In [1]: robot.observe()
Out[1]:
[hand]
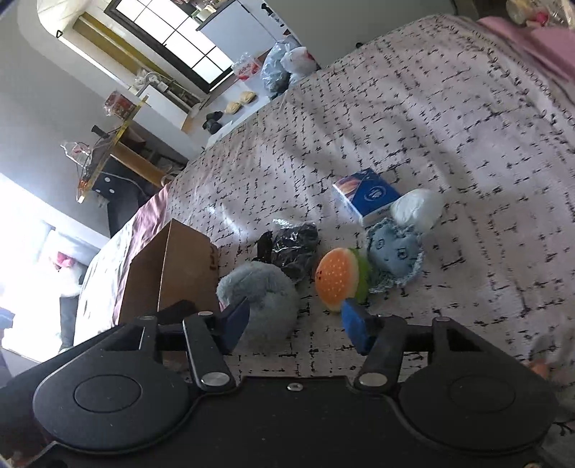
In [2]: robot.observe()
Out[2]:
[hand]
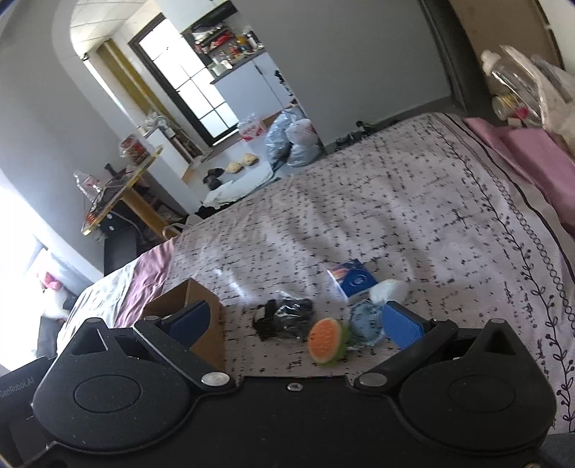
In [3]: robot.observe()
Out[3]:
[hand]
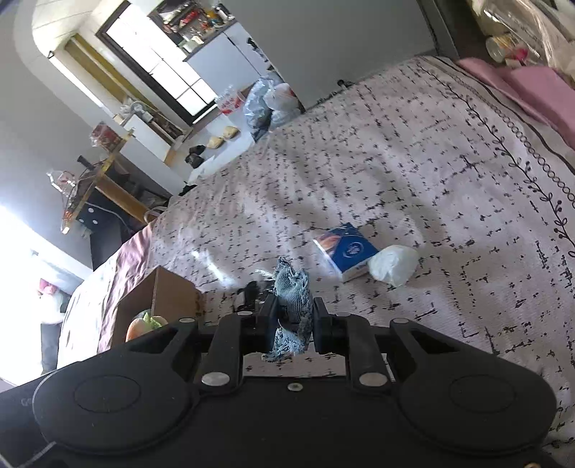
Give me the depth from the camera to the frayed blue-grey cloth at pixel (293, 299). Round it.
13 centimeters
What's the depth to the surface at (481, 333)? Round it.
18 centimeters
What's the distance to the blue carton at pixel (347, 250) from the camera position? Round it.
29 centimeters
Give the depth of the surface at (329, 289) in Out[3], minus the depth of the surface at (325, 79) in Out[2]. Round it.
-99 centimeters
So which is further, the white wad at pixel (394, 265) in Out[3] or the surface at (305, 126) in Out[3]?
the surface at (305, 126) in Out[3]
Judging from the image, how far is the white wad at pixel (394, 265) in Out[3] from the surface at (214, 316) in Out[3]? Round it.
27 centimeters
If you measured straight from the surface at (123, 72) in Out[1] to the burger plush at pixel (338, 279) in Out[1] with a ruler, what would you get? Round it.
344 centimeters
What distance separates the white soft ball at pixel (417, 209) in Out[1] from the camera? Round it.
21 centimeters
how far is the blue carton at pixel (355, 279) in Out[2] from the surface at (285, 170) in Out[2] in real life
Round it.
147 centimeters
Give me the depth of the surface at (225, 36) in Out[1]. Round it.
193 centimeters
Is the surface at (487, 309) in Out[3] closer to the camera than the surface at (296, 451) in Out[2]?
no
